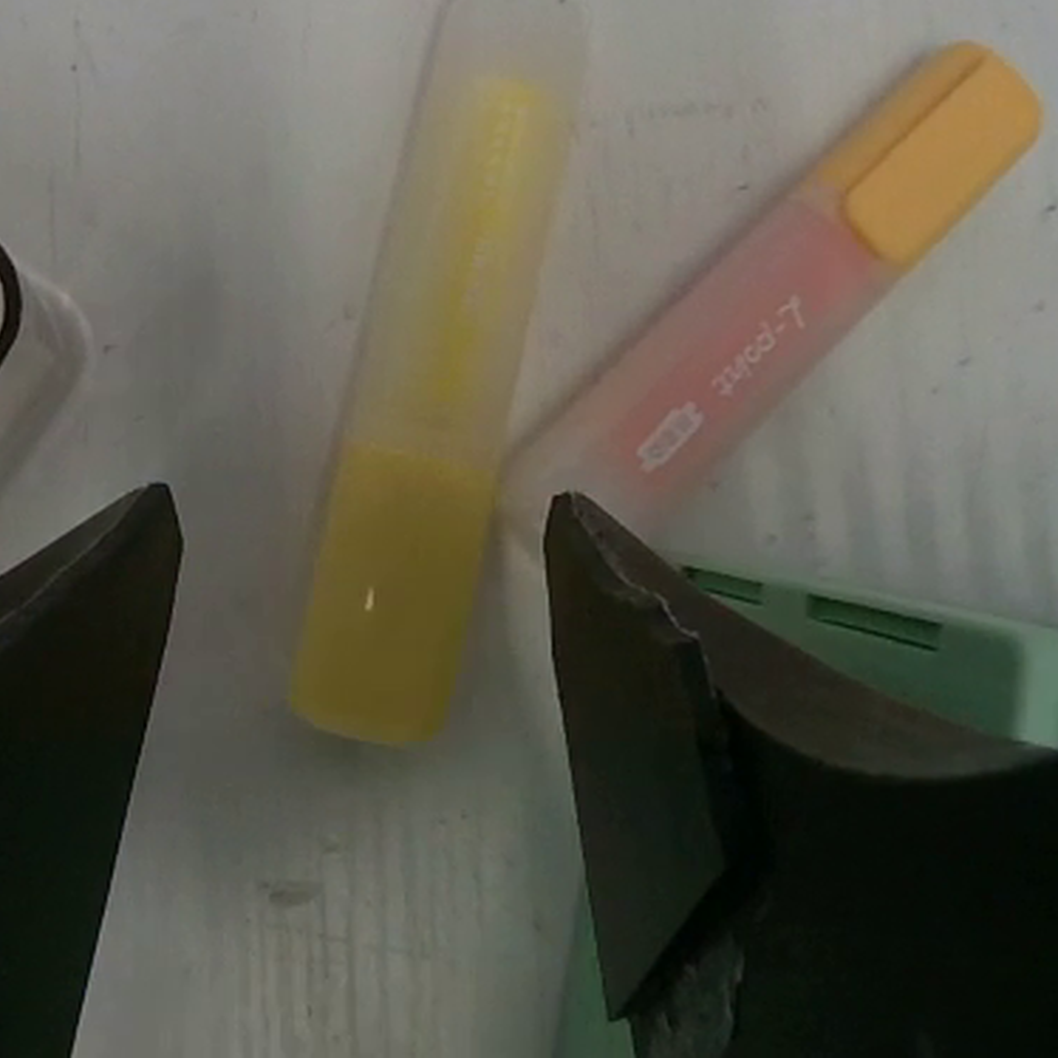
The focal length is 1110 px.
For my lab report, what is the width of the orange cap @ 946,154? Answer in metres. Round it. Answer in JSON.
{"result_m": 0.02}
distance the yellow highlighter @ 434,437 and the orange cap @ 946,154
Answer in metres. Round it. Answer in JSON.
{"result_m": 0.10}
